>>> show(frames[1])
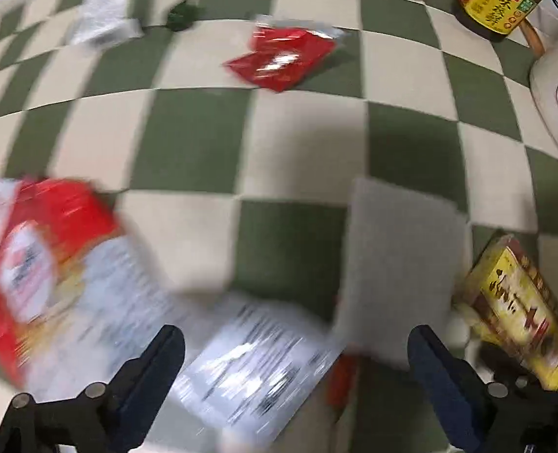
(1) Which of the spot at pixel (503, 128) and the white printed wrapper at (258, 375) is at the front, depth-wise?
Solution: The white printed wrapper at (258, 375).
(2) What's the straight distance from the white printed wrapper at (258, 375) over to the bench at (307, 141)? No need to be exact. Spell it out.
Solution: One hundred fifty-one millimetres.
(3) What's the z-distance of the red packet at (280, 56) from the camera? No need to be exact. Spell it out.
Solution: Two hundred one millimetres.
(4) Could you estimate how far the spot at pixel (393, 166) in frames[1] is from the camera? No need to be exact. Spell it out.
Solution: One hundred ninety-five millimetres.
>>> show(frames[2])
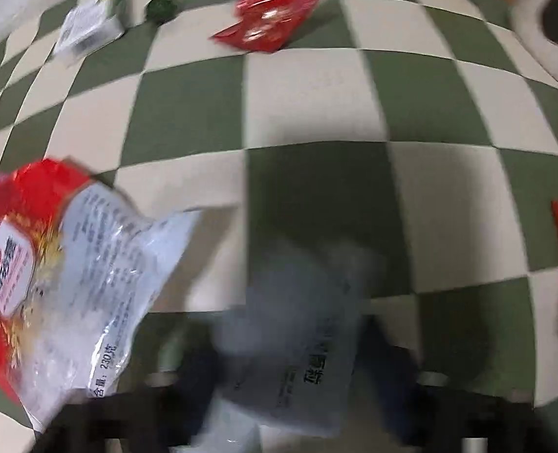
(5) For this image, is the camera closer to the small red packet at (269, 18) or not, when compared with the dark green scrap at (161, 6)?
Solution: Yes.
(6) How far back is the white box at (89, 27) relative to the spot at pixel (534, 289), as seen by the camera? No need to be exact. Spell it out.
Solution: Eighty-seven millimetres.
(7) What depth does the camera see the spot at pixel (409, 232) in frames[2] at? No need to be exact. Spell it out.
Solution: One hundred forty-five millimetres.
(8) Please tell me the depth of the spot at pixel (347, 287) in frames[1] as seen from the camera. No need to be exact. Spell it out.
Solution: One hundred seventy-three millimetres.
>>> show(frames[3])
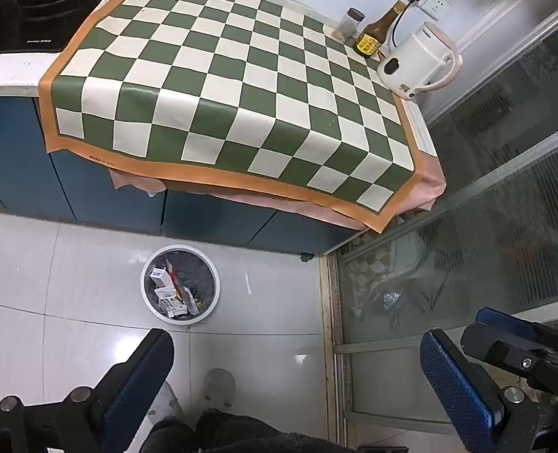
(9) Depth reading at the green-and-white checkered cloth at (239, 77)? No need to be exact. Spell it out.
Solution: Five hundred fifty millimetres.
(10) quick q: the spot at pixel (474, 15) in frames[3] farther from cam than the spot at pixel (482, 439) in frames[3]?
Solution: Yes.
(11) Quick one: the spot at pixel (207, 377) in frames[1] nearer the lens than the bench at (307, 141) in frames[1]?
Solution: Yes.
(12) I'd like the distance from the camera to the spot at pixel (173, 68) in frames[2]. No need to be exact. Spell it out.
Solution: One hundred ninety-nine millimetres.
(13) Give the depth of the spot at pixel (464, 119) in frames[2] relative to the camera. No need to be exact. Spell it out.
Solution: One hundred sixty-eight millimetres.
